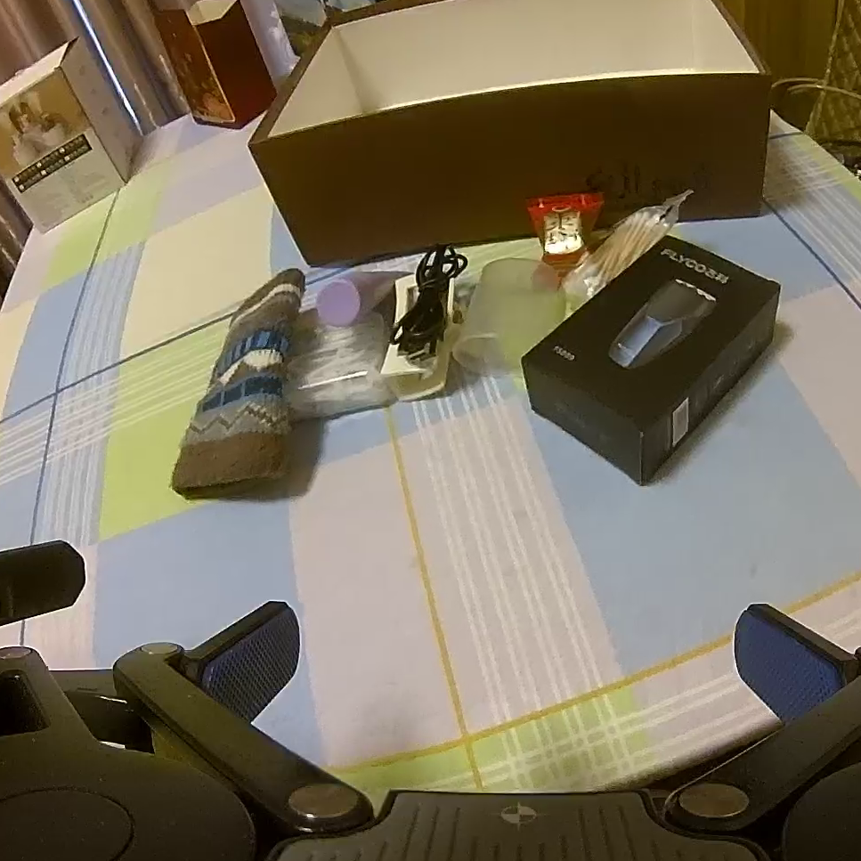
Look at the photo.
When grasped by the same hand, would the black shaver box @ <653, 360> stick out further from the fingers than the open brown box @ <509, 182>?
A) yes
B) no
B) no
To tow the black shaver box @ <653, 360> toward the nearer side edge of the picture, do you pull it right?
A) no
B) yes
B) yes
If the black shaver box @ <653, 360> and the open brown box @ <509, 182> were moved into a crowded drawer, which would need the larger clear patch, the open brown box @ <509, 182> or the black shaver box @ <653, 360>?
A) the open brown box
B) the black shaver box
A) the open brown box
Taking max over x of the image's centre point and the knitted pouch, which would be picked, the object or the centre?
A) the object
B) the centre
B) the centre
